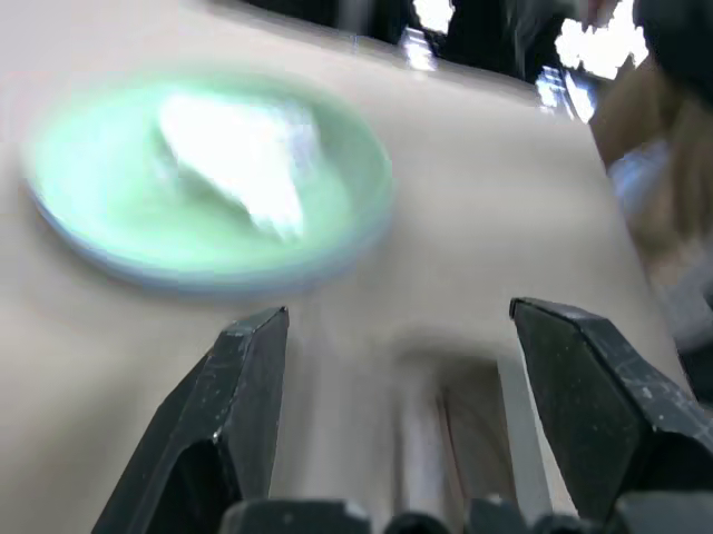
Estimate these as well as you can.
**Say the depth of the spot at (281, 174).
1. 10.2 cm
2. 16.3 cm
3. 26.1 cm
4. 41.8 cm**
3. 26.1 cm

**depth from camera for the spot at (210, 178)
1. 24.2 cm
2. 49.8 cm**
1. 24.2 cm

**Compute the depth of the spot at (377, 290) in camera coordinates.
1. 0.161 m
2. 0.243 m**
2. 0.243 m

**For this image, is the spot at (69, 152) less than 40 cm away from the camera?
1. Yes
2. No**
1. Yes

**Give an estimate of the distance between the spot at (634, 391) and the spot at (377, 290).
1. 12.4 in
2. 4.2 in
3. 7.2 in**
3. 7.2 in

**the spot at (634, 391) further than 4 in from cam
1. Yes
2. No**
2. No

